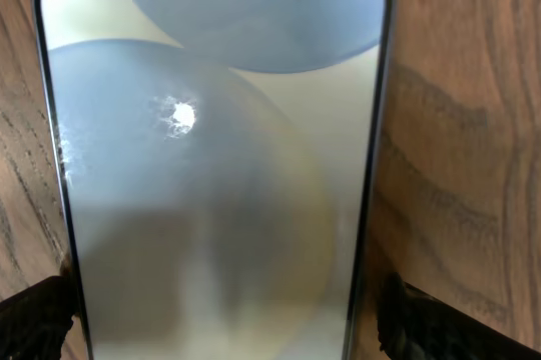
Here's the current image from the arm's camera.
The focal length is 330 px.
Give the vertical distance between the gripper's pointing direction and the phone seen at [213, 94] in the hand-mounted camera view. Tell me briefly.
You need 5.7 centimetres up.

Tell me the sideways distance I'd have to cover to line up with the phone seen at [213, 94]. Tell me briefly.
0.3 centimetres left, more or less.

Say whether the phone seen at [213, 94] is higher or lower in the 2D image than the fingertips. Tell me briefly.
In the 2D image, the phone seen at [213, 94] appears higher than the fingertips.

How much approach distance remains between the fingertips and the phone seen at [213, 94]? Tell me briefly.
Approximately 0.8 centimetres.

